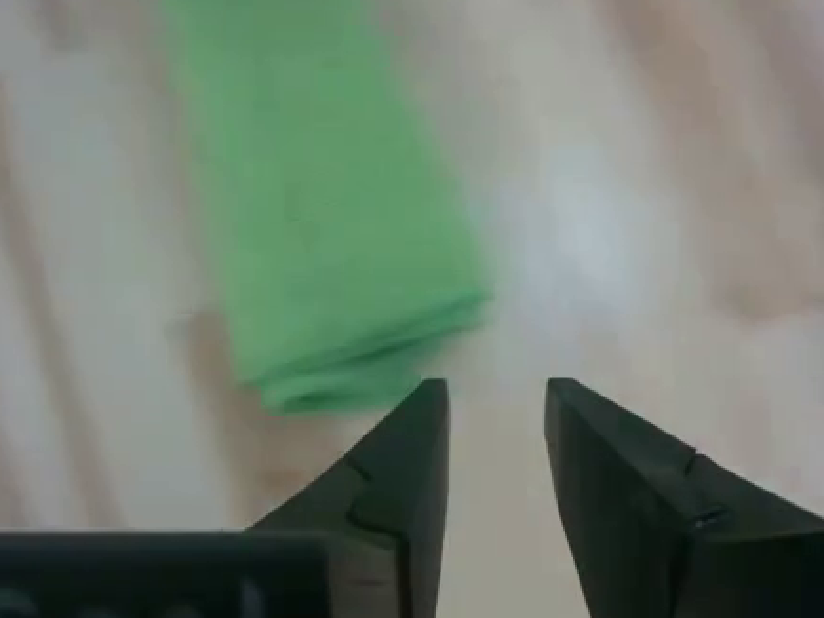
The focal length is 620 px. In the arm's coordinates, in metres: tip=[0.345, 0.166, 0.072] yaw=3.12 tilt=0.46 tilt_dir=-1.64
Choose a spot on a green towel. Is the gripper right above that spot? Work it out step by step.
Green towel: pixel (345, 251)
Where the gripper would land: (463, 377)
Error right in the picture ≈ -0.039 m
Error up in the picture ≈ 0.040 m
Picture right, in the arm's axes = (cos(yaw), sin(yaw)) = (cos(3.12), sin(3.12)) = (-1.000, 0.022)
Picture up, in the arm's axes = (-sin(yaw), cos(yaw)) = (-0.022, -1.000)
Move = error right × picture right + error up × picture up = -0.039 × (-1.000, 0.022) + 0.040 × (-0.022, -1.000) = (0.038, -0.041) m
Target = tip + move = (0.345, 0.166) + (0.038, -0.041) = (0.383, 0.125) m
Length of the move = √(0.038² + (-0.041)²) = 0.056 m
Lined up (within 0.02 m)? 0.056 ≥ 0.02, so no
